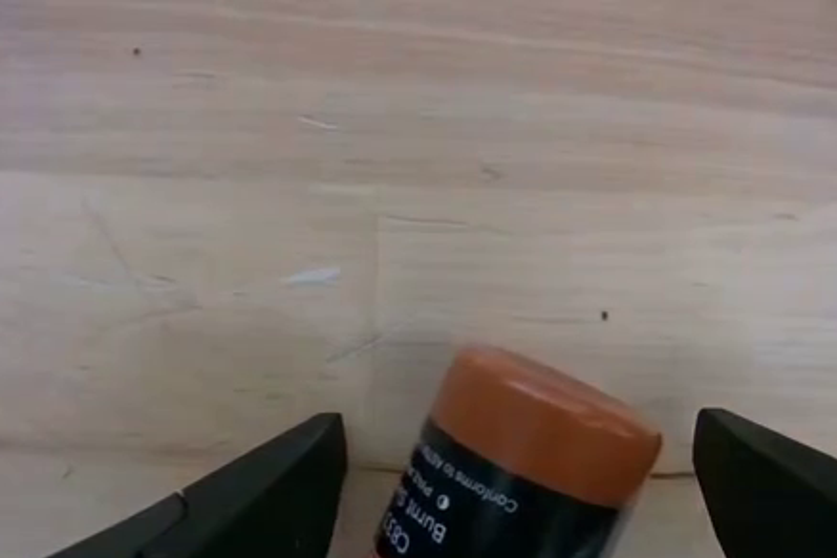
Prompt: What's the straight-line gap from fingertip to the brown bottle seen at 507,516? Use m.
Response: 0.025 m

